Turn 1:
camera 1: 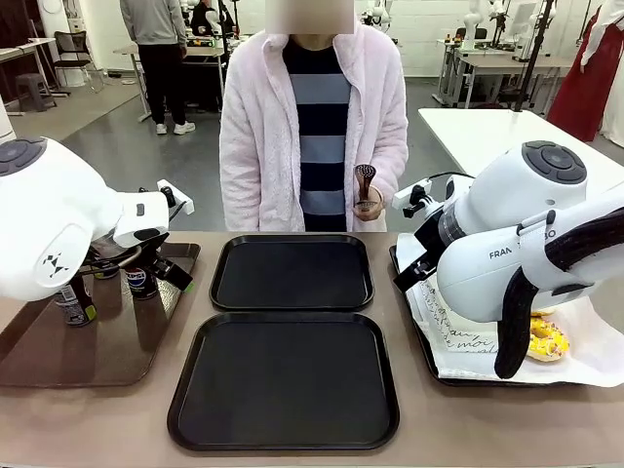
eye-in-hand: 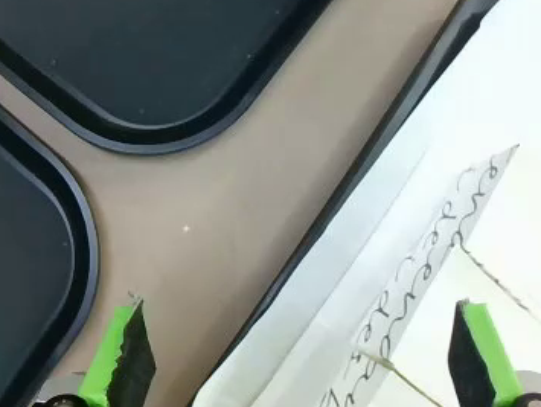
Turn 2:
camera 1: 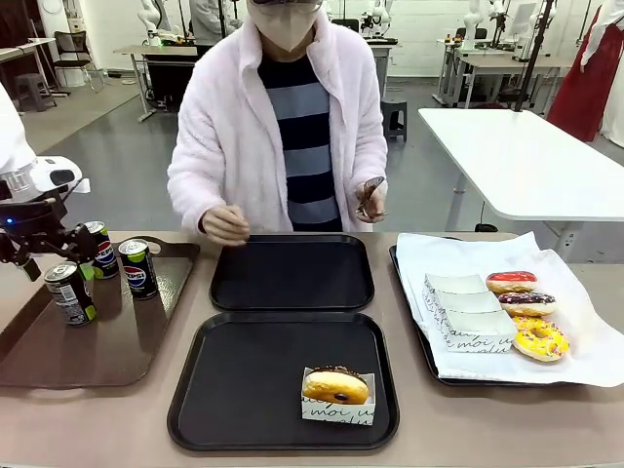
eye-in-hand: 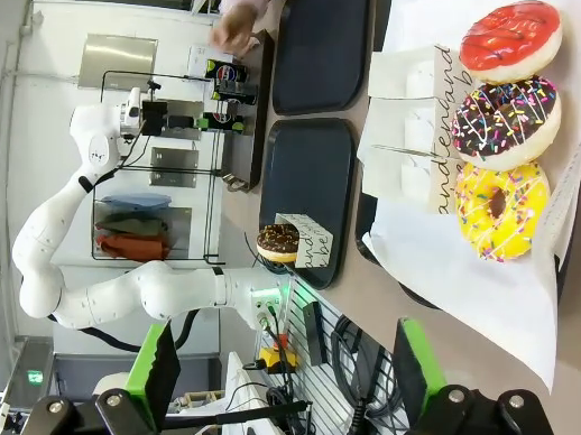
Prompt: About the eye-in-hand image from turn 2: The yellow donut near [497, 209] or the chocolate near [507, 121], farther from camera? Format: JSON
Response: {"value": "yellow donut"}

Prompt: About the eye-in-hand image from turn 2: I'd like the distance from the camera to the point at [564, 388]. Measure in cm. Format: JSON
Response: {"value_cm": 25.2}

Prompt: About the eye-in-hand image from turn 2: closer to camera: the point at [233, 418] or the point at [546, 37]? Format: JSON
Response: {"value": "point at [546, 37]"}

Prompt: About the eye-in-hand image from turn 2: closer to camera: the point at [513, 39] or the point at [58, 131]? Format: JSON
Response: {"value": "point at [513, 39]"}

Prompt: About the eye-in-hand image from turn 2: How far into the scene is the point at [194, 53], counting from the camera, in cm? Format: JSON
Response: {"value_cm": 382.9}

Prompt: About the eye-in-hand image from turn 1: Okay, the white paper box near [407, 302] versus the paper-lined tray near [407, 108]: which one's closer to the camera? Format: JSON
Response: {"value": "white paper box"}

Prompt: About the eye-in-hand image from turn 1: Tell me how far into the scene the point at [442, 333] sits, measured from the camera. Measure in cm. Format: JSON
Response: {"value_cm": 19.8}

